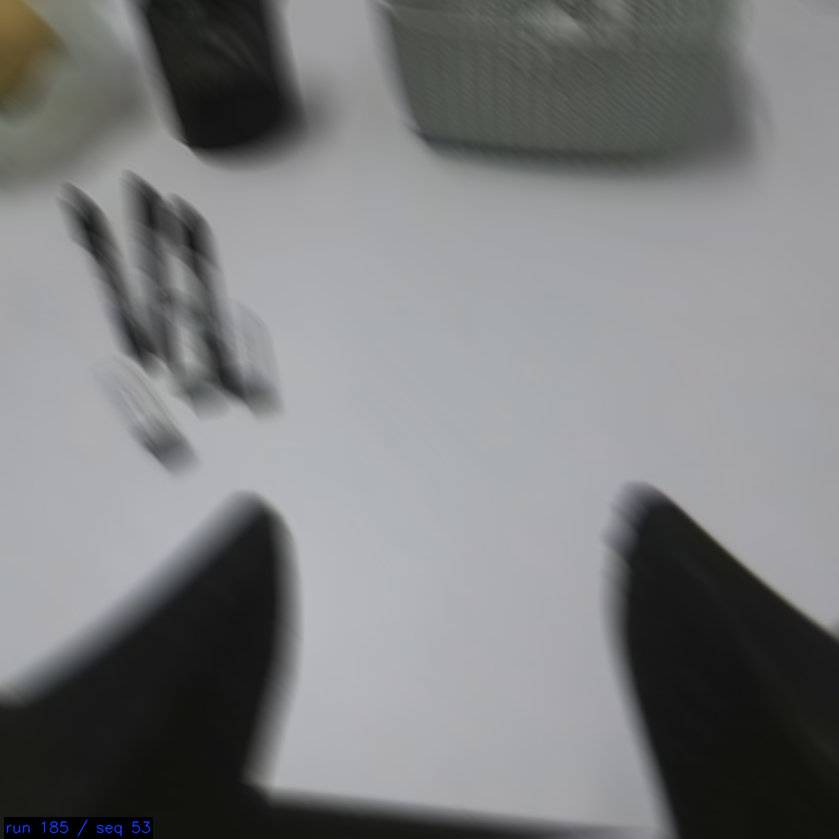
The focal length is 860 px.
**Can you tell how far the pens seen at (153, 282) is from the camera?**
Relative to the camera, the pens seen at (153, 282) sits at a depth of 0.456 meters.

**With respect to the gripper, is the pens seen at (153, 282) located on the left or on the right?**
To line up with the pens seen at (153, 282), the gripper must shift left.

